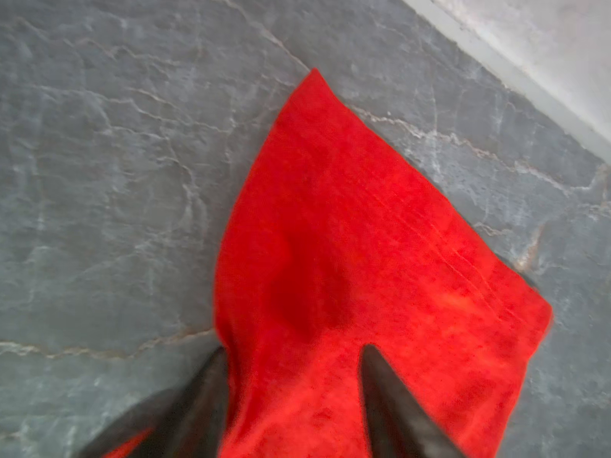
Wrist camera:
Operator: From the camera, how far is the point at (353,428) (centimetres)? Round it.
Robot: Roughly 11 centimetres.
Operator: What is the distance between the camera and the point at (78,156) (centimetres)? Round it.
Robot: Roughly 8 centimetres.
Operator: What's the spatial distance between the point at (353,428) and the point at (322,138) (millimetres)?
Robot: Roughly 111 millimetres.
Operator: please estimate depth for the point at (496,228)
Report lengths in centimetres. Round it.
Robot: Roughly 14 centimetres.
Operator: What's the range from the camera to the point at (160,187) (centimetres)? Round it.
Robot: Roughly 9 centimetres.
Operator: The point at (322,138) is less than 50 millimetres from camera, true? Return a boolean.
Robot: False
